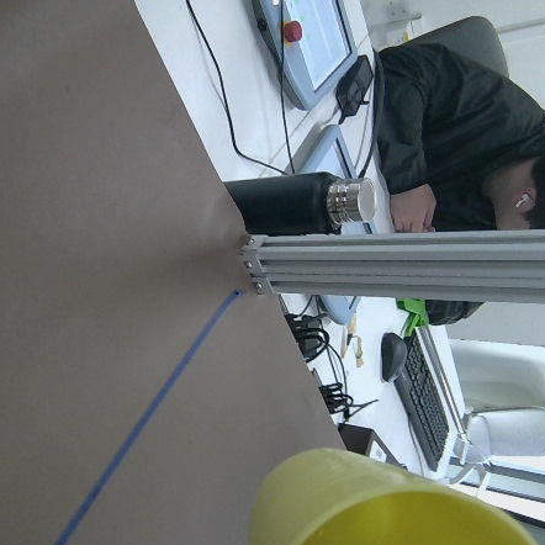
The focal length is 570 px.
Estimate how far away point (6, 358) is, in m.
0.427
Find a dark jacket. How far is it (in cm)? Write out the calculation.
Position in the image: (455, 122)
Opposite edges: (422, 184), (499, 74)
Size in pixels = √((499 − 422)² + (184 − 74)²) = 134 px
True size ≈ 26.7 cm
Depth = focal length × true size / size in pixels = 570 × 26.7 / 134 = 113.6 cm
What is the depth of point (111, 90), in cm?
49.3
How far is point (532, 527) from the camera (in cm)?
95.5
